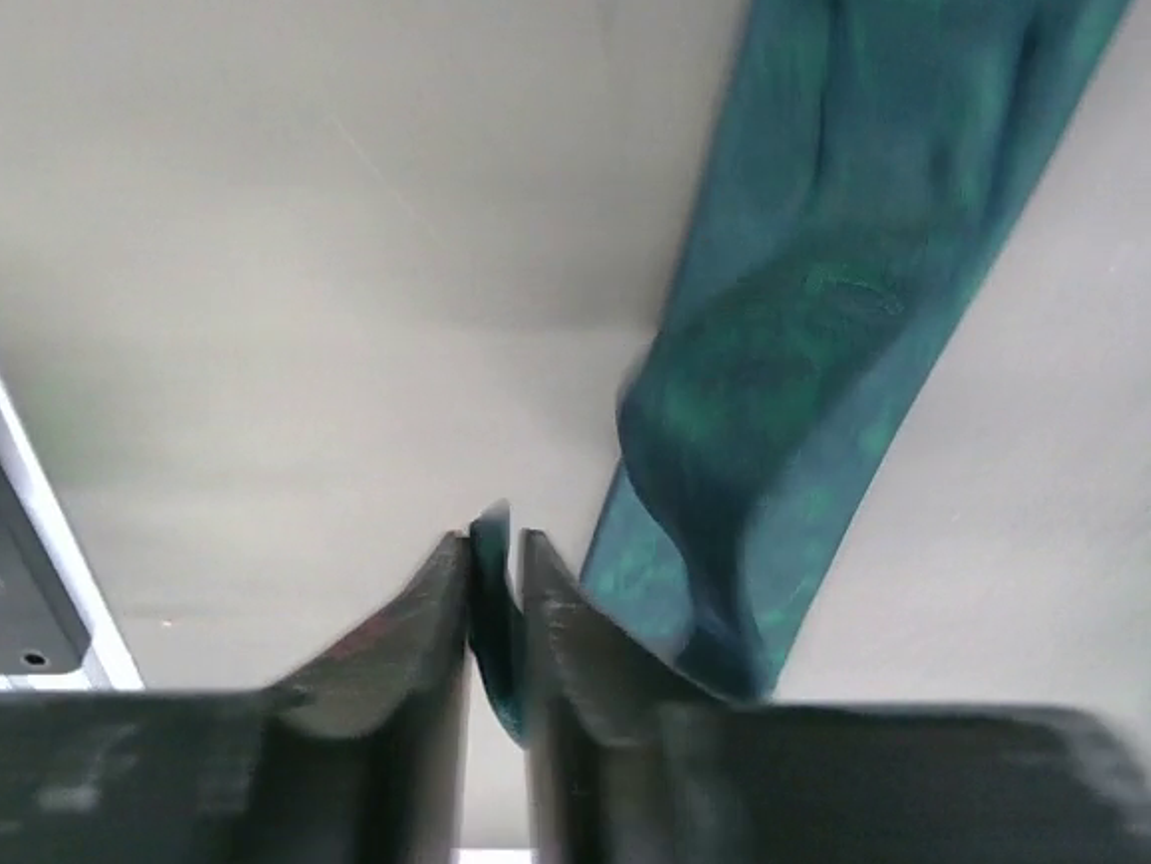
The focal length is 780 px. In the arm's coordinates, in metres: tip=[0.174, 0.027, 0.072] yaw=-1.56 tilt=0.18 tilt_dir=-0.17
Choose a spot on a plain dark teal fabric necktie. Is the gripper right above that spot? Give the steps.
Plain dark teal fabric necktie: pixel (905, 94)
Going straight down, the gripper lands at: (489, 370)
Offset right in the image ~ 0.081 m
Offset up in the image ~ 0.069 m
Image right, in the arm's axes = (cos(yaw), sin(yaw)) = (cos(-1.56), sin(-1.56)) = (0.011, -1.000)
Image up, in the arm's axes = (-sin(yaw), cos(yaw)) = (1.000, 0.011)
Move = offset right * image right + offset up * image up = 0.081 * (0.011, -1.000) + 0.069 * (1.000, 0.011) = (0.070, -0.080) m
Goal = tip + move = (0.174, 0.027) + (0.070, -0.080) = (0.244, -0.053) m
Distance to move = sqrt(0.070**2 + (-0.080)**2) = 0.106 m
Lined up (within 0.02 m)? 0.106 >= 0.02, so no
